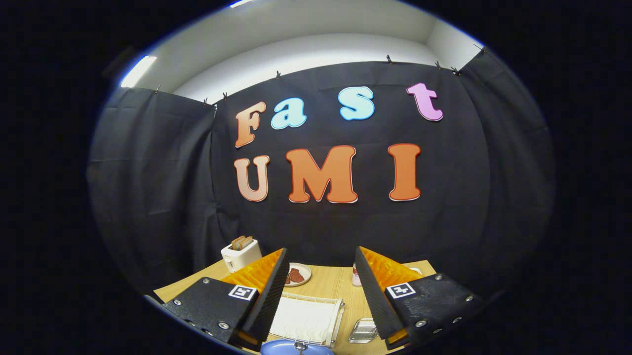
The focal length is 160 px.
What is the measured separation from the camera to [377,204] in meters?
0.689

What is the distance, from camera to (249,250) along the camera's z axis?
2.035 ft

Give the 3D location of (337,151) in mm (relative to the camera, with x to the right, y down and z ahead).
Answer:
(79, -174, 727)

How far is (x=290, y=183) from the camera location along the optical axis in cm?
80.7

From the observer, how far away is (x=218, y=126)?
0.967 metres

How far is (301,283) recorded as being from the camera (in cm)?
53.3

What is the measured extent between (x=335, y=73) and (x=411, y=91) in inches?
17.49

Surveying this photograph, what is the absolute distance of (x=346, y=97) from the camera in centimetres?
71.7

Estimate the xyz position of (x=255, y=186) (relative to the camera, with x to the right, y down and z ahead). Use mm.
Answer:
(-377, 17, 875)

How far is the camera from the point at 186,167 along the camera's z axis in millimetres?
804

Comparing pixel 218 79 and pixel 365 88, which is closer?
pixel 365 88

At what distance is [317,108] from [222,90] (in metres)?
1.020

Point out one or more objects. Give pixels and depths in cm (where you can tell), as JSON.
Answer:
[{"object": "white wire dish rack", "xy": [307, 318]}, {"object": "pale wooden table", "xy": [330, 283], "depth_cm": 53.9}, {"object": "white toaster", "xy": [240, 255], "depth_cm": 55.7}, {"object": "small square black-and-white marker", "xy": [243, 292], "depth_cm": 6.2}, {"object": "rough black mount", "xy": [209, 306]}, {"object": "small round plate", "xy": [307, 274], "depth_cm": 60.0}]

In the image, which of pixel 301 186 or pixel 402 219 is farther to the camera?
pixel 301 186

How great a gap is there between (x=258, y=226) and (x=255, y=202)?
0.550 ft

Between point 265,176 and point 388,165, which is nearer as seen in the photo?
point 388,165

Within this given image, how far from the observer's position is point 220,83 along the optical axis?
1.018 metres

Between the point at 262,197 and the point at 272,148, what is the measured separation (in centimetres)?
31.8
